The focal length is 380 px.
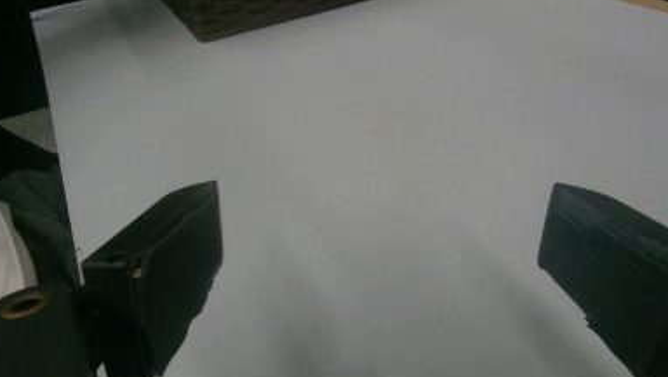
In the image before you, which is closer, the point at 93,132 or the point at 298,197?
the point at 298,197

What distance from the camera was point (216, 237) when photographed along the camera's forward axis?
8.8 centimetres

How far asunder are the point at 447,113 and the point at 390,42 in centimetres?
11.2

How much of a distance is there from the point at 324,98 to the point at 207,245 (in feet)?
0.67

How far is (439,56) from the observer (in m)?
0.30

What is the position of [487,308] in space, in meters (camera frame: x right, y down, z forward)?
(0.063, 0.049, 0.154)

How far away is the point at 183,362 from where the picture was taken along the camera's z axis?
14.7 centimetres

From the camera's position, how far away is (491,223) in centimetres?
18.4

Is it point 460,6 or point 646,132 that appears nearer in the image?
point 646,132

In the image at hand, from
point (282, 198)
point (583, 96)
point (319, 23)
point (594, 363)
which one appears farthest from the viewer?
point (319, 23)

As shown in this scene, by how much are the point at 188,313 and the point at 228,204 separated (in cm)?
13.1

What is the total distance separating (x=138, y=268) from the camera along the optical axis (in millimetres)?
62

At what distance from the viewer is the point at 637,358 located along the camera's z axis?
0.07 meters

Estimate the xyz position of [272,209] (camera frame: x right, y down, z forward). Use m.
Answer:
(-0.032, 0.011, 0.200)

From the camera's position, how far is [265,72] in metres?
0.30

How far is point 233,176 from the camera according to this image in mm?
218

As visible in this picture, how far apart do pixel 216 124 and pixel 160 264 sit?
0.666ft

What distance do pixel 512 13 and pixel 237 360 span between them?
378mm

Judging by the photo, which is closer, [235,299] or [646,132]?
[235,299]

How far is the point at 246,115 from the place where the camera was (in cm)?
26.0

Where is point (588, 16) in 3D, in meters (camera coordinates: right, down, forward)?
(0.239, -0.161, 0.342)

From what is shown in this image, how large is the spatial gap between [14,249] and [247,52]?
0.21 m

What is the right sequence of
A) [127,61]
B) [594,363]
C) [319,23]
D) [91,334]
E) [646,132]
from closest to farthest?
1. [91,334]
2. [594,363]
3. [646,132]
4. [127,61]
5. [319,23]
